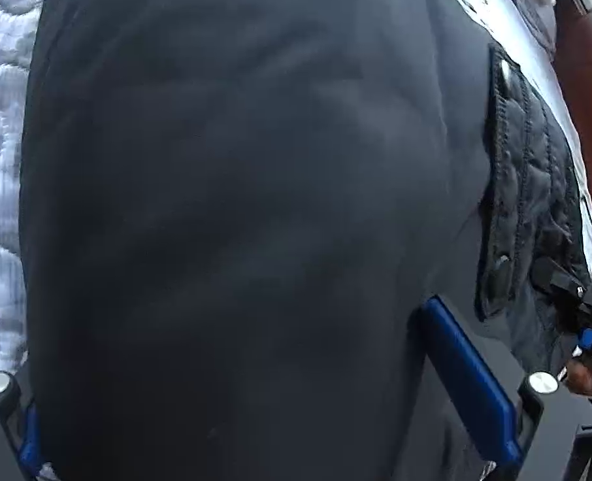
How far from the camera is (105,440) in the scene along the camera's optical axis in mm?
70

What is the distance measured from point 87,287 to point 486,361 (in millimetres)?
92

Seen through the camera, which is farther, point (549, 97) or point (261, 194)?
point (549, 97)

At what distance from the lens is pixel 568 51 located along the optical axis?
1012mm

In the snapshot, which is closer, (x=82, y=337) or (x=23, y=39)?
(x=82, y=337)

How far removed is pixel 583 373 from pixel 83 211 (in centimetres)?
33.8

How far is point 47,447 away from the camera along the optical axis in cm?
7.2

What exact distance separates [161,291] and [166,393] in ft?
0.067

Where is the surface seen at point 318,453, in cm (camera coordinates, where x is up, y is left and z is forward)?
(-5.0, -0.6, 8.4)

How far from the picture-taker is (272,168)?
3.24 inches

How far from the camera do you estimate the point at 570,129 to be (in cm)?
90.9

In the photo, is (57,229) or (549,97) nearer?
(57,229)

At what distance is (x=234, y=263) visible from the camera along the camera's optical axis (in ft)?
0.258

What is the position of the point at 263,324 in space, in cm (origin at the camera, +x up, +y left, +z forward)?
(-1.7, 0.6, 8.0)

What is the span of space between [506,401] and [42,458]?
0.104 meters

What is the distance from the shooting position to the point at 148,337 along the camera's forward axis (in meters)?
0.072

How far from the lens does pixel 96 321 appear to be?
0.236ft
